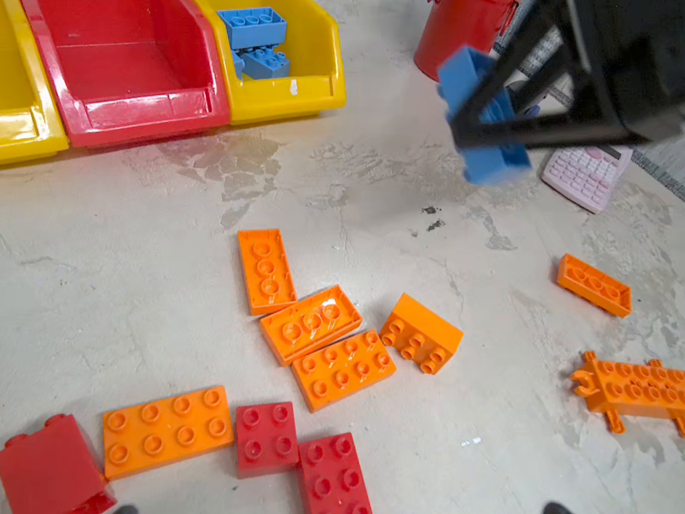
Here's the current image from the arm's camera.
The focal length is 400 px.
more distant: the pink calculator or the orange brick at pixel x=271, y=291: the pink calculator
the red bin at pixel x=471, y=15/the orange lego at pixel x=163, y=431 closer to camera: the orange lego
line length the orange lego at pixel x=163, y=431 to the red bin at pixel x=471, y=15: 20 in
